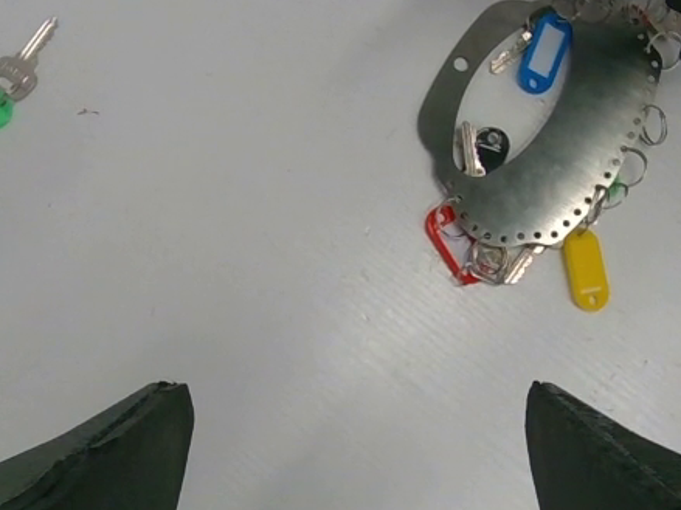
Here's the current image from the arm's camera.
Input: If y grows downward from the top of the photo, does the yellow tag located at x=588, y=281 have a smaller y than the blue tag located at x=553, y=36?
Output: No
Input: Which half of the photo would you search to find the yellow tag located at x=588, y=281, left or right?
Output: Right
Input: Suppose the picture is reflected across a vertical line. Would the yellow tag located at x=588, y=281 then sit to the left or right of the red tag located at x=452, y=242?
Output: Left
Input: Scrolling through this picture from its upper end, which of the yellow tag located at x=588, y=281 or the blue tag located at x=553, y=36 do you come across first?
Output: The blue tag
